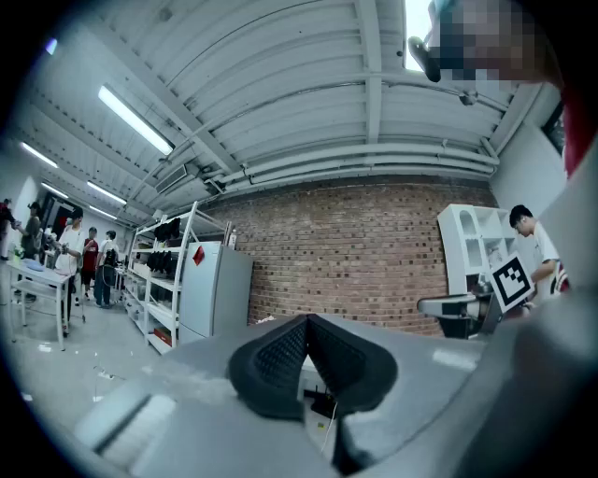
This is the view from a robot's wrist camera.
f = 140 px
Between the surface at (x=376, y=151) and the surface at (x=333, y=130), the one that lies farther from the camera is the surface at (x=333, y=130).
Between the surface at (x=239, y=260) and the surface at (x=244, y=153), the one that lies farther from the camera is the surface at (x=244, y=153).
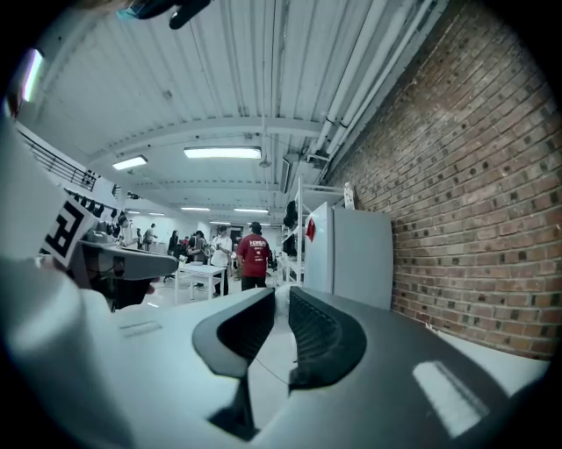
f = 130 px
Between the surface at (x=286, y=113) and the surface at (x=263, y=173), the one that lies farther from the camera is the surface at (x=263, y=173).
Between the surface at (x=317, y=247) and the surface at (x=163, y=185), the one that lies farther from the camera is the surface at (x=163, y=185).
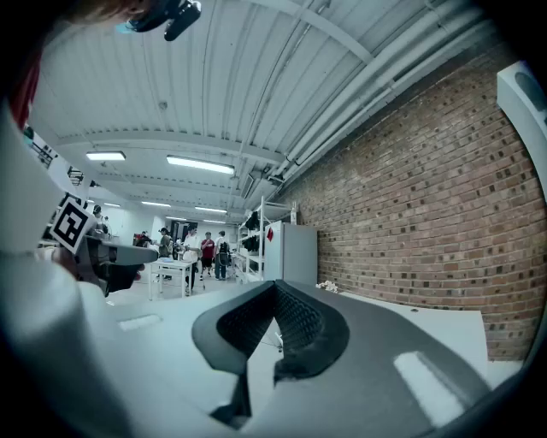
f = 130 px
Between the surface at (x=297, y=269) and the surface at (x=155, y=221), the one that lies farther from the camera is the surface at (x=155, y=221).
Between the surface at (x=382, y=219) and the surface at (x=216, y=142), the one that lies farther from the camera is the surface at (x=216, y=142).
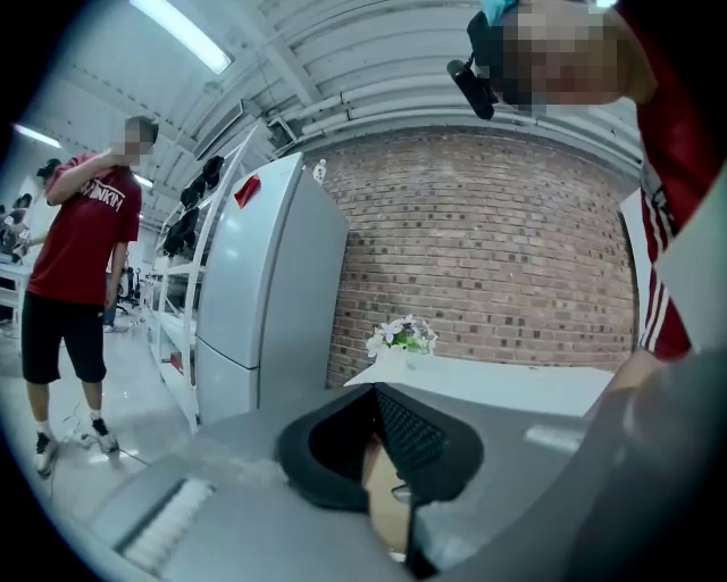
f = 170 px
Between the surface at (x=297, y=201) and the surface at (x=367, y=302), the one that lies farther from the camera is the surface at (x=367, y=302).
Between the surface at (x=402, y=142) and the surface at (x=464, y=215), the one that lies farther from the camera is the surface at (x=402, y=142).
